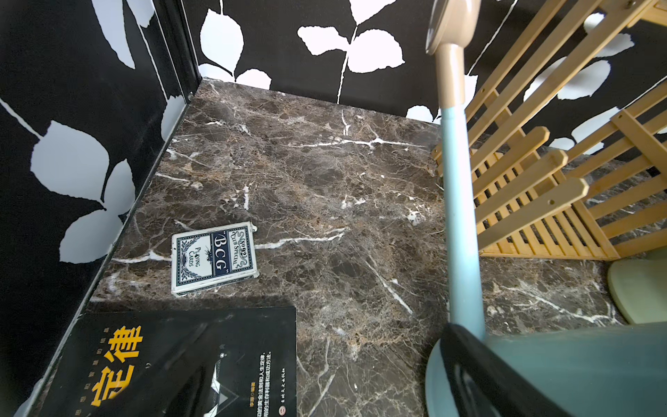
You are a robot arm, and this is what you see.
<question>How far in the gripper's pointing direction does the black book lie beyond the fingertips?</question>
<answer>7.4 cm</answer>
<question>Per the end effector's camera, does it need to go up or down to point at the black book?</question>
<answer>Down</answer>
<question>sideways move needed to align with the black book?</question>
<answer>19.3 cm left</answer>
